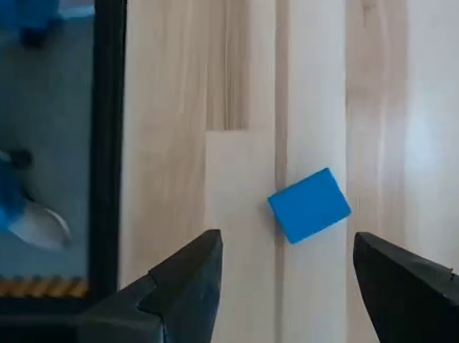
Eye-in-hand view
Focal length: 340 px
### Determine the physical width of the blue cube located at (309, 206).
My estimate is 39 millimeters.

